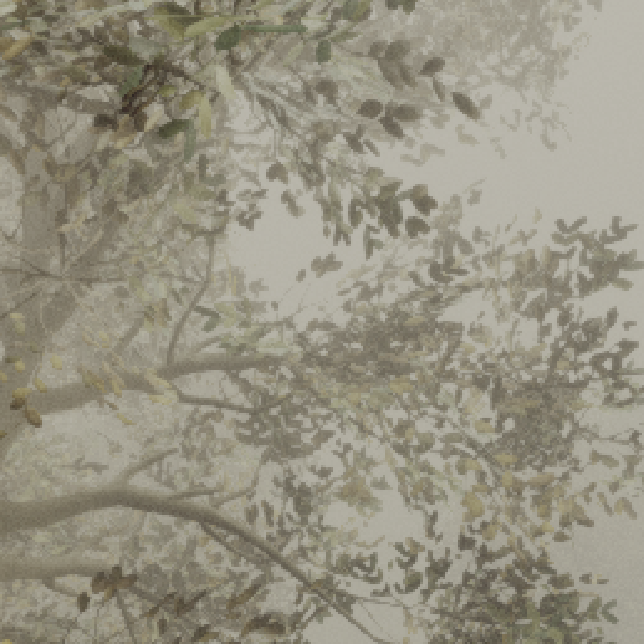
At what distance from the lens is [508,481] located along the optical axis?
257 inches

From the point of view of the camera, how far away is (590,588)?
101ft

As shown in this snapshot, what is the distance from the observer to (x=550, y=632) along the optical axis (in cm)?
718

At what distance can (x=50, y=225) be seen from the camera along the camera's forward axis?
753cm

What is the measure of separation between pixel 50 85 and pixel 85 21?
63.4 inches

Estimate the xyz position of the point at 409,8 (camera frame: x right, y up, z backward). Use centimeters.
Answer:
(31, 111, -281)

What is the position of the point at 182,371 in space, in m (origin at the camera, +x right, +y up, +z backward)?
(-1.40, -0.50, -7.99)

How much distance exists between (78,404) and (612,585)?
109 feet

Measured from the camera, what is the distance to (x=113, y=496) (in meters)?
7.38

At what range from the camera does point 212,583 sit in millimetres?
8365

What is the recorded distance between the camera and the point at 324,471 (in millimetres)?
8670

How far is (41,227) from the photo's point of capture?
7580 millimetres
